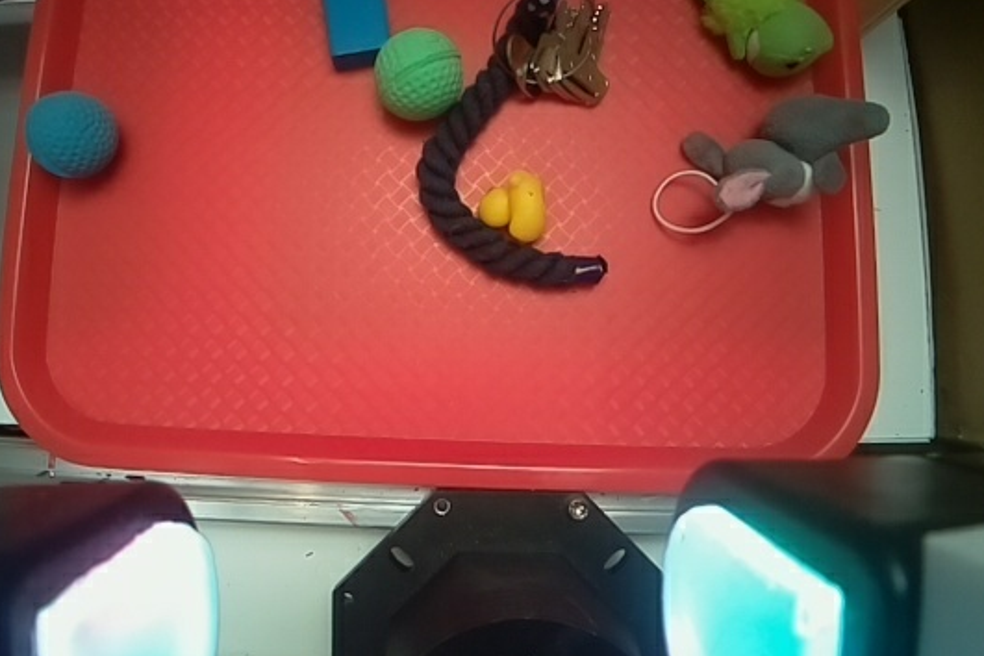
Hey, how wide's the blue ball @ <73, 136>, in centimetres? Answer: 4.1 cm
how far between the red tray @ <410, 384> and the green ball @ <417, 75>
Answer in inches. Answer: 5.6 in
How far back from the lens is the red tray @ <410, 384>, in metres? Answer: 0.291 m
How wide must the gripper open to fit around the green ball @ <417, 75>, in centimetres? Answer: 4.1 cm
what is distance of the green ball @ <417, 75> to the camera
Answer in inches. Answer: 10.9 in
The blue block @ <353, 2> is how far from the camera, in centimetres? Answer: 29.8 cm
